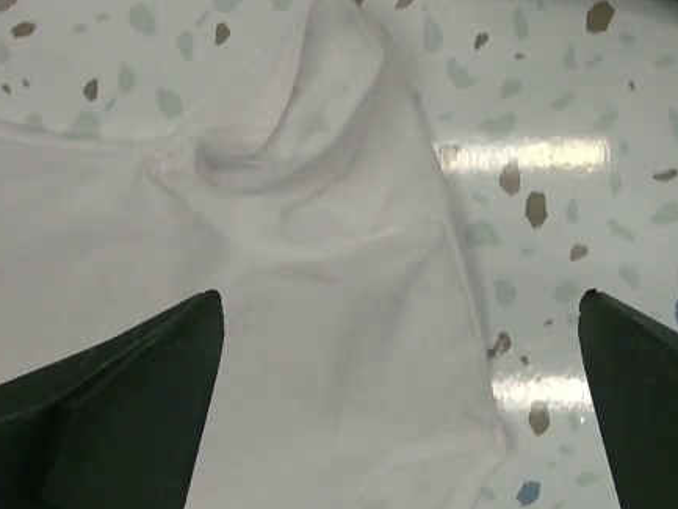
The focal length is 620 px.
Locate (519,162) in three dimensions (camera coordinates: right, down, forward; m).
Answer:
(0.101, -0.052, 0.337)

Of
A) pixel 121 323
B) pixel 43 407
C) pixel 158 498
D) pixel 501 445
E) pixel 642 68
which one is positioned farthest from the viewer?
pixel 121 323

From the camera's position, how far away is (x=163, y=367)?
11.8cm

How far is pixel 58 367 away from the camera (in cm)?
10.3

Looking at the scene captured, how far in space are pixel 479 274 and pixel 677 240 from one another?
0.372 feet

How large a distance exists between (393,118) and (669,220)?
166mm

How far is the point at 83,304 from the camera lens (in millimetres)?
376

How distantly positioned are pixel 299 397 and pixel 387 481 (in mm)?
71

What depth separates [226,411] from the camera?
1.215 ft

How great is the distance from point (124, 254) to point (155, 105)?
0.088 meters

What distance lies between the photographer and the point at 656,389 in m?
0.099

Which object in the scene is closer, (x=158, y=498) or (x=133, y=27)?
(x=158, y=498)

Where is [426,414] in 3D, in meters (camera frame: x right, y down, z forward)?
(0.051, 0.092, 0.355)

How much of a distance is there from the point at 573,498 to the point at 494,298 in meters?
0.126

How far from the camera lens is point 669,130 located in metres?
0.324

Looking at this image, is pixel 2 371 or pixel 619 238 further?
pixel 2 371

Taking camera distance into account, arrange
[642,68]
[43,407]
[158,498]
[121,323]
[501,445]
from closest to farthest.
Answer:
1. [43,407]
2. [158,498]
3. [642,68]
4. [501,445]
5. [121,323]

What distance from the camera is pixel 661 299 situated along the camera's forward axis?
332 millimetres

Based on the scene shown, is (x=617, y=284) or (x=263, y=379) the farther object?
(x=263, y=379)

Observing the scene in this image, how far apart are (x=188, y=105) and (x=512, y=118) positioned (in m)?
0.184

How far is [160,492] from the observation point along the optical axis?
0.116m

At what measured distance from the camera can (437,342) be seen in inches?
13.83

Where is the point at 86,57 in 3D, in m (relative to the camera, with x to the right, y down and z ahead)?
(-0.144, -0.113, 0.364)
